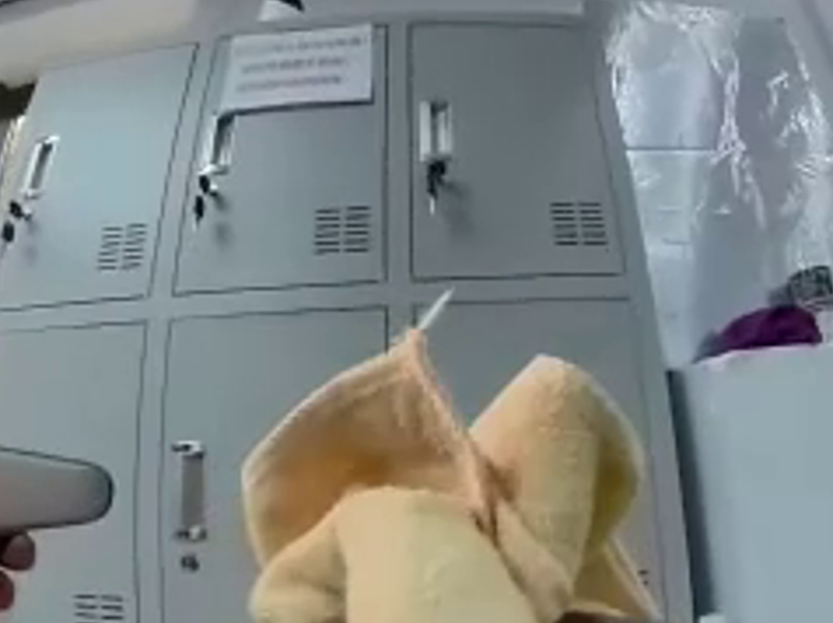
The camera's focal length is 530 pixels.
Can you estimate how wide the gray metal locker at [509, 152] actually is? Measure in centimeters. Around 25.7cm.
